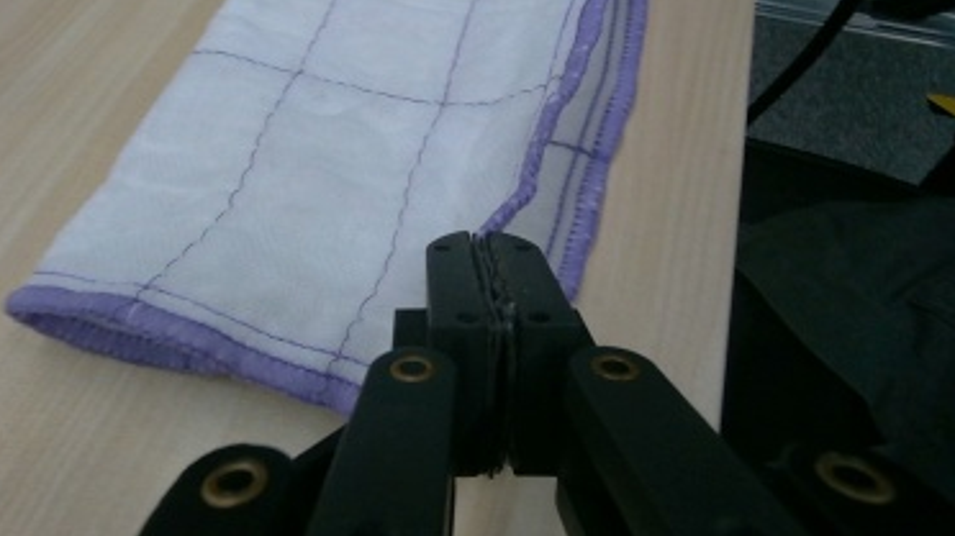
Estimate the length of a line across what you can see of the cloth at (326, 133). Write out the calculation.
Physical size: about 13.7 cm
Opposite edges: (165, 95), (599, 197)
Size in the image = sqrt((599 - 165)^2 + (197 - 95)^2) = 446 px
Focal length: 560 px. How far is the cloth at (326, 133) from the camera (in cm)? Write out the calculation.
Depth = focal length * physical size / size in the image = 560 * 13.7 / 446 = 17.2 cm
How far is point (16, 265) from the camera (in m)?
0.149
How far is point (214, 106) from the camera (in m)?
0.174
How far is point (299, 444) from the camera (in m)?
0.127
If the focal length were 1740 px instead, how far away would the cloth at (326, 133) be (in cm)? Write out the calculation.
Depth = focal length * physical size / size in the image = 1740 * 13.7 / 446 = 53.4 cm
